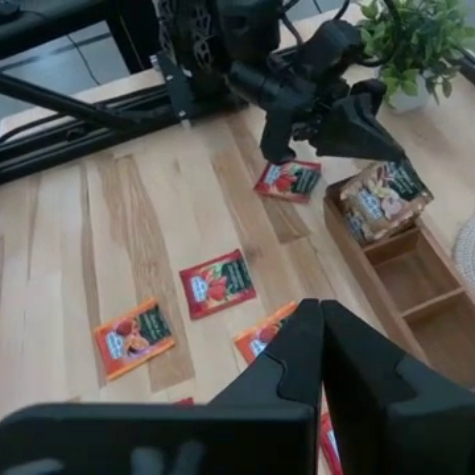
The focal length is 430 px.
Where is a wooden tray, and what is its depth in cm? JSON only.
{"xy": [437, 321], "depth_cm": 41.0}
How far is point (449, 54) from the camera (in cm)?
51.5
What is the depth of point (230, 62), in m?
0.470
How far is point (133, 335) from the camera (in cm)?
45.8
